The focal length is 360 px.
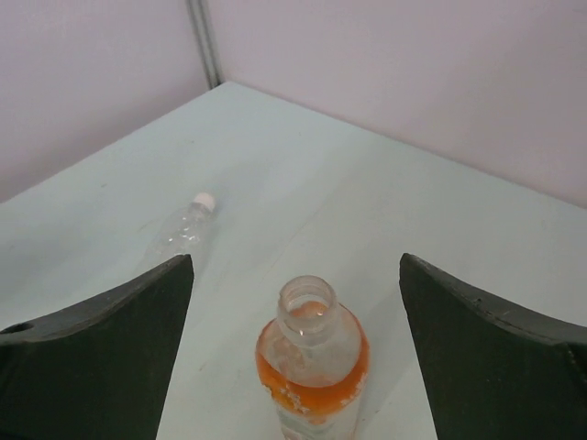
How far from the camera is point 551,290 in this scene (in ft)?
1.302

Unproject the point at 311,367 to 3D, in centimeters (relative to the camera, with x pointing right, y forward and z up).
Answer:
(0.7, 18.3, -7.4)

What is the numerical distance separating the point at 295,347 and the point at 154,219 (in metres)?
0.407

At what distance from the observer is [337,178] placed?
55.7cm

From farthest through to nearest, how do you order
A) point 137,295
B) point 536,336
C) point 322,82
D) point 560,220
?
point 322,82 → point 560,220 → point 137,295 → point 536,336

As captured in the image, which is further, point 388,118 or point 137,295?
point 388,118

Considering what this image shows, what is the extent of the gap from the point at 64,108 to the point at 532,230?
774 millimetres

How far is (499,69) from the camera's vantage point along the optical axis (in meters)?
0.444

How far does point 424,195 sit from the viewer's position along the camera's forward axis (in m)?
0.516

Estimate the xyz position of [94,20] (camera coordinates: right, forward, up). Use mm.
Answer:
(-352, 613, 349)

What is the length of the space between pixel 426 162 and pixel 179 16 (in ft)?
1.872

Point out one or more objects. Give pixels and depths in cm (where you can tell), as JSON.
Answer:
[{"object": "orange-tinted bottle", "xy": [312, 357], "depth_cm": 18.1}, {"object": "plain clear bottle", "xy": [182, 227]}, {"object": "white cap", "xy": [204, 199], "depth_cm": 48.3}]

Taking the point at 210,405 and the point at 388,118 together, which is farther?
the point at 388,118

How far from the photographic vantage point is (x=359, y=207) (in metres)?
0.509

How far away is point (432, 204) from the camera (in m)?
0.503

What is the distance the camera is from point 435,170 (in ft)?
1.807

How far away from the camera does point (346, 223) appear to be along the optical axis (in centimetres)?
49.1

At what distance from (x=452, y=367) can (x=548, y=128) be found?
0.472 metres
